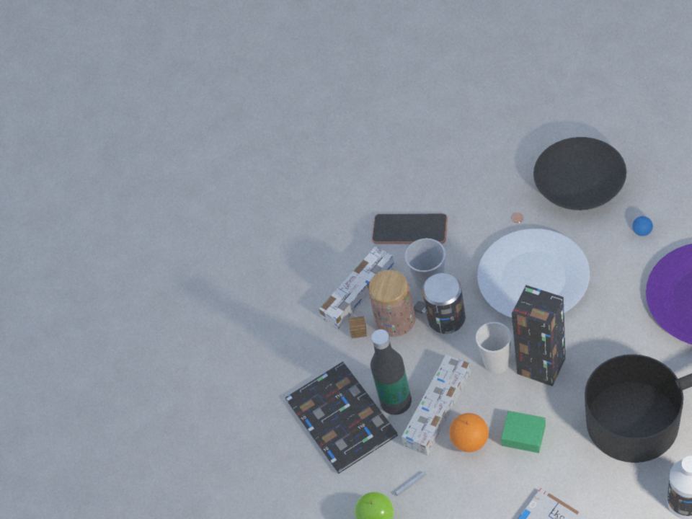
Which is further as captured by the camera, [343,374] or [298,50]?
[298,50]

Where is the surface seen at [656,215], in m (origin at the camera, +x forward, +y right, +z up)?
(2.649, 0.620, 0.089)

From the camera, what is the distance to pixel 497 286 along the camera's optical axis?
2600mm

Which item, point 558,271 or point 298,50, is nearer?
point 558,271

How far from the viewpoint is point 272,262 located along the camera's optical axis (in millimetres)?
2725

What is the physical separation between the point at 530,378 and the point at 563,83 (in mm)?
737

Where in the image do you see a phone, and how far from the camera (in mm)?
(409,228), 2713 mm

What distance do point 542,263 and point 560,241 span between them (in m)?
0.059

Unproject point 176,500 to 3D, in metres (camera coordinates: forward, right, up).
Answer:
(2.447, -0.313, -0.445)

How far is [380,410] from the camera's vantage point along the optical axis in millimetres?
2479

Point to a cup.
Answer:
(494, 346)

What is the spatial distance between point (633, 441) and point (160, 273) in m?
1.037

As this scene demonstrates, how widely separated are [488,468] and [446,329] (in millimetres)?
295

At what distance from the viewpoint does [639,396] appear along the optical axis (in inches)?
95.36

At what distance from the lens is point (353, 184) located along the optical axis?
281.0 cm

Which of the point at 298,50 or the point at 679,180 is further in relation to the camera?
the point at 298,50

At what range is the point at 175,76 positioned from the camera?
3075mm

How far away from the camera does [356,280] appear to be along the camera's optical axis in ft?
8.613

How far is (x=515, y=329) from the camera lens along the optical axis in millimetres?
2357
